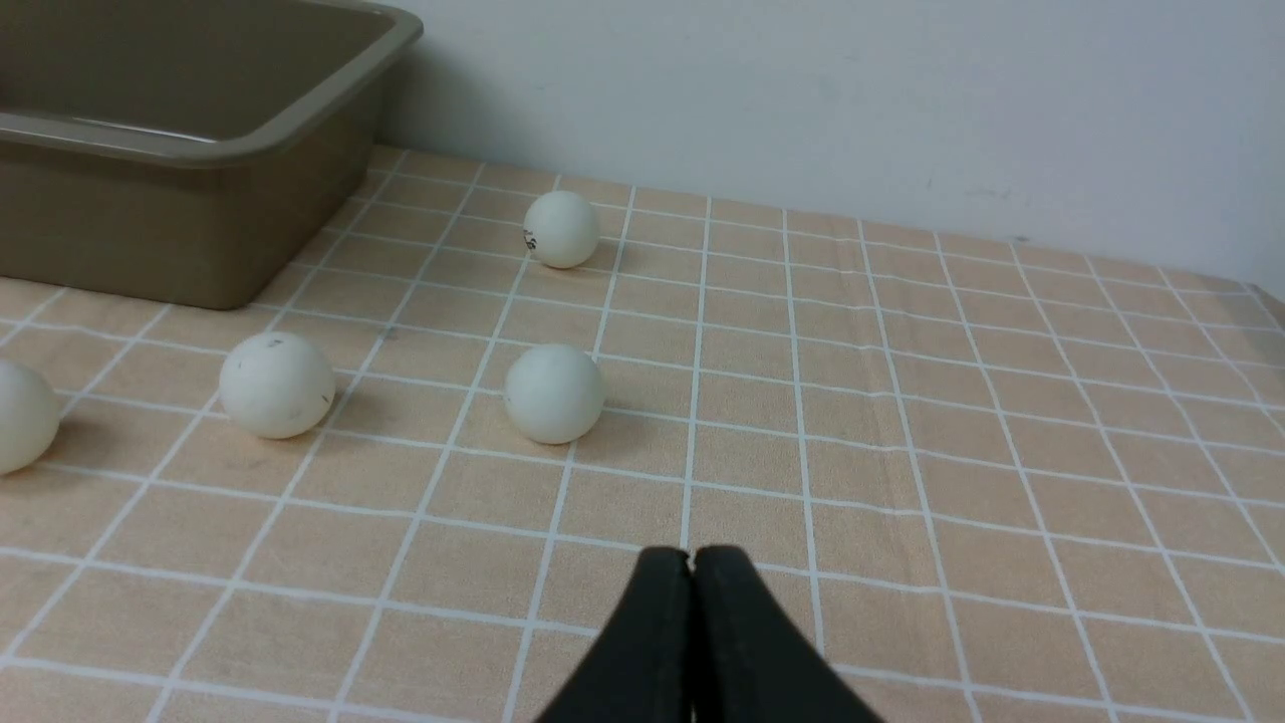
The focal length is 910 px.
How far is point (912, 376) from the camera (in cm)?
44.3
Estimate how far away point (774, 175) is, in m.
0.579
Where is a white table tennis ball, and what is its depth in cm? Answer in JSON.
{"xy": [555, 390], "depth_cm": 34.5}
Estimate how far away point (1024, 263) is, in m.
0.561
